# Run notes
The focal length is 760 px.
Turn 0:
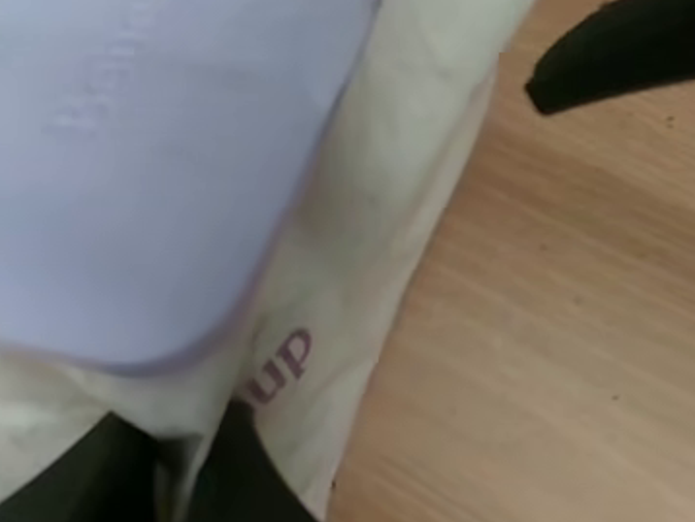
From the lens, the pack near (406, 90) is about 15 centimeters away.
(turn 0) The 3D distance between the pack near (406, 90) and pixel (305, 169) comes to 5 centimeters.
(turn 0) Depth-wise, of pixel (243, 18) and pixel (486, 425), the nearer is pixel (243, 18).
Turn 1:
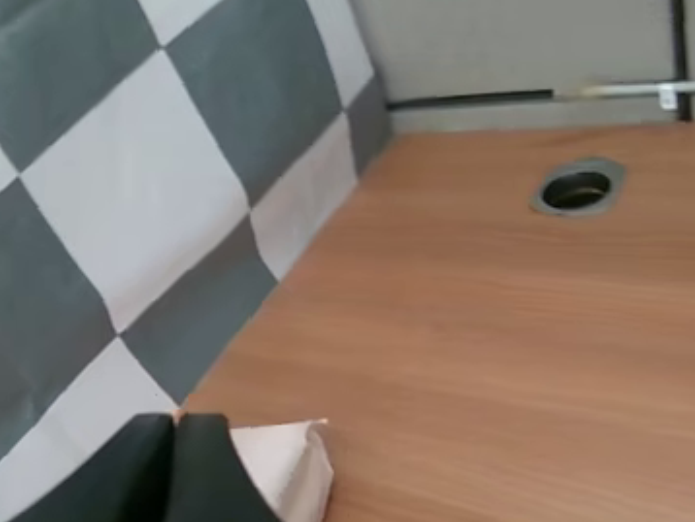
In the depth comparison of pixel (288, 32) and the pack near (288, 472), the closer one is the pack near (288, 472).
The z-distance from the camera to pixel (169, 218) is 57 centimeters.
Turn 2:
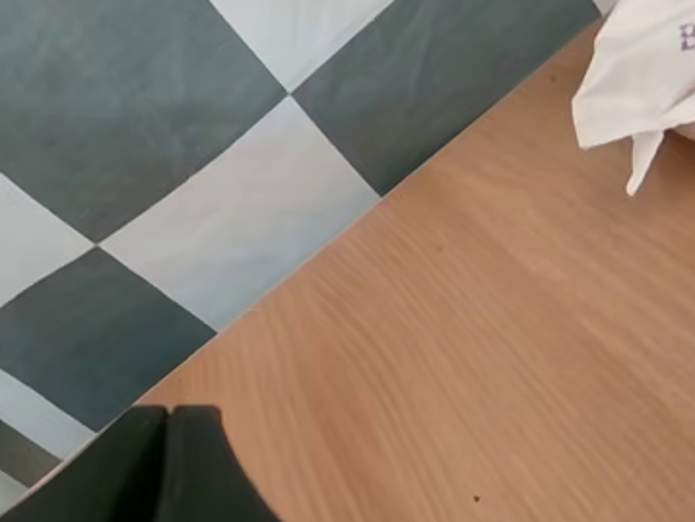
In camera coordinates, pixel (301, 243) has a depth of 48 centimeters.
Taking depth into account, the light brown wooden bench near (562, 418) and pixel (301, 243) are 24 centimeters apart.
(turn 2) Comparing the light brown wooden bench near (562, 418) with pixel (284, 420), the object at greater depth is pixel (284, 420).
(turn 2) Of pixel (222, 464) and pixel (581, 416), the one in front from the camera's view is pixel (222, 464).
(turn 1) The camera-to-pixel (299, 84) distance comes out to 67 centimeters.
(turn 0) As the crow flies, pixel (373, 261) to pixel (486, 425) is 6 centimeters.
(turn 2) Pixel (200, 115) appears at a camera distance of 43 centimeters.
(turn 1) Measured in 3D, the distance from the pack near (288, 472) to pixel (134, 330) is 20 centimeters.
